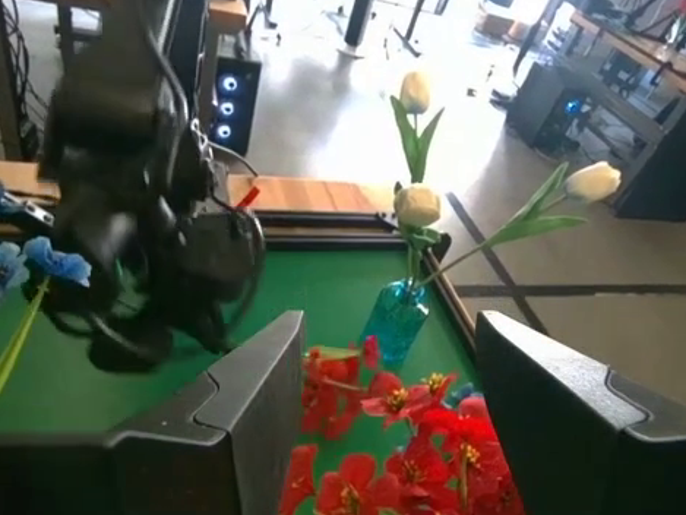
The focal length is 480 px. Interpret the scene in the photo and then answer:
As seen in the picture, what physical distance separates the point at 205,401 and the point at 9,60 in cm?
170.4

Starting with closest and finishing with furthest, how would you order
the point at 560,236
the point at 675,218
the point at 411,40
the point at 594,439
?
the point at 594,439 → the point at 560,236 → the point at 675,218 → the point at 411,40

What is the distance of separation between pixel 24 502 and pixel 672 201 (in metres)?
3.925

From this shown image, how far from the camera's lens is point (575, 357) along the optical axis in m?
0.078

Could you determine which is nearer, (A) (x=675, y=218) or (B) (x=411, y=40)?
(A) (x=675, y=218)

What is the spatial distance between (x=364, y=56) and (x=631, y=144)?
2.192 metres

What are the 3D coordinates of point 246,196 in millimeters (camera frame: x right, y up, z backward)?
(-155, 98, -771)

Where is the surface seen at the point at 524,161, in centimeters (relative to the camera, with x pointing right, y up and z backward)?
(130.1, 68.8, -336.0)

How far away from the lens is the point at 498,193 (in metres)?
2.875

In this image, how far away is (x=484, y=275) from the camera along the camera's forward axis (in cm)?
221.4

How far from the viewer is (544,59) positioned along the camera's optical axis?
3435 mm

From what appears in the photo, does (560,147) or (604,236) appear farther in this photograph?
(560,147)

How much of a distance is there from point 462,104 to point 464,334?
363.0 centimetres

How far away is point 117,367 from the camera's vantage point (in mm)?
380

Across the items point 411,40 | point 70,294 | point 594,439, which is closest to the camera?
point 594,439

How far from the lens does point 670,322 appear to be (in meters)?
2.330

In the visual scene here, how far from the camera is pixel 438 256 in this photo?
79.8cm

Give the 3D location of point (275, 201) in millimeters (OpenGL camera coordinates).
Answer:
(-109, 92, -777)

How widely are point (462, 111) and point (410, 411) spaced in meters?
3.921

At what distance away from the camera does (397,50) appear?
13.884ft

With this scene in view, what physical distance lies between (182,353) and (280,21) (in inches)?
161.63

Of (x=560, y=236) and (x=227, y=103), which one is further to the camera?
(x=560, y=236)

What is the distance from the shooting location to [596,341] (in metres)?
2.062
